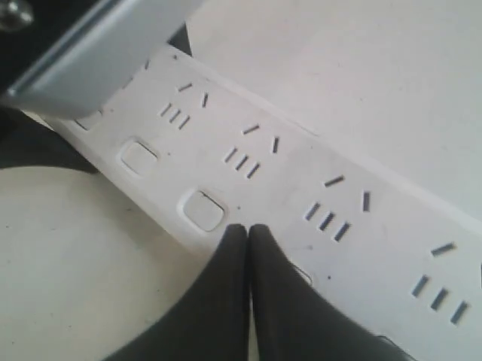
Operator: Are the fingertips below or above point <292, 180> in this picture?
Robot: Below
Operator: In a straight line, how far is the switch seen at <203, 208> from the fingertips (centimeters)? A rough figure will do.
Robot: Approx. 3 centimeters
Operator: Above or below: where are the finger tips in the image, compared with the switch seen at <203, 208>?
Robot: Below
